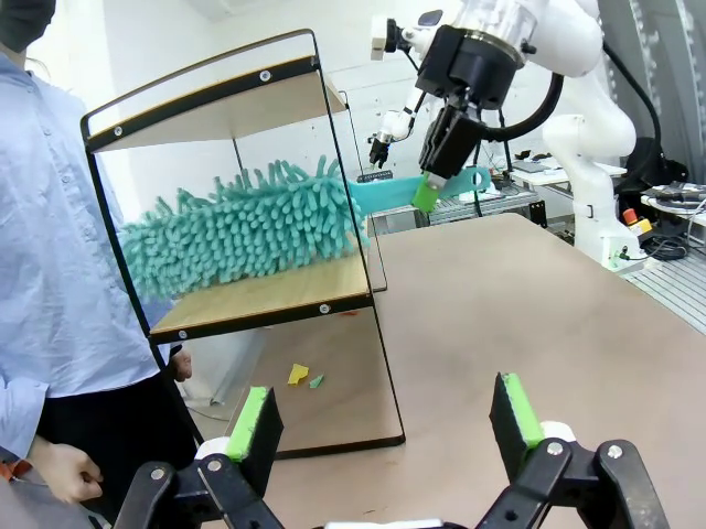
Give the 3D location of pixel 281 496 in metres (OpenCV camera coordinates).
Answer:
(-0.065, 0.204, 0.318)

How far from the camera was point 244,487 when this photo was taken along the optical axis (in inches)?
3.30

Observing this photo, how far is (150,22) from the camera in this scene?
1.941 meters

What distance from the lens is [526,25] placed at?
0.314 metres

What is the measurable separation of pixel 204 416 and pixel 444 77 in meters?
2.027

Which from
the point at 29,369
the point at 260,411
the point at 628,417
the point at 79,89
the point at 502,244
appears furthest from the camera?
the point at 79,89

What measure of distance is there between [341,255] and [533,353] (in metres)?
0.260

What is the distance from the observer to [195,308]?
0.356 m

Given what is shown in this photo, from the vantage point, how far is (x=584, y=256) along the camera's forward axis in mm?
667

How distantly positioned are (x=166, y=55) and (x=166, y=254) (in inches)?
95.76

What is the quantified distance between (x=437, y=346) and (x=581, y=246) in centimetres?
63.5

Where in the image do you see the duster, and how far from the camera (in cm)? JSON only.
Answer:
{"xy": [237, 236], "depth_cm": 38.4}

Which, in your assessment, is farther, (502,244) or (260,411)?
(502,244)

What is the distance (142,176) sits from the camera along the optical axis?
1.826 m

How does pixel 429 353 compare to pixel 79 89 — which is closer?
pixel 429 353

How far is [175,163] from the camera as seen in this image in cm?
219.1

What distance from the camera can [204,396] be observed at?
208.6cm

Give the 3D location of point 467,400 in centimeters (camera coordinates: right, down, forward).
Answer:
(11.9, 13.6, 39.4)
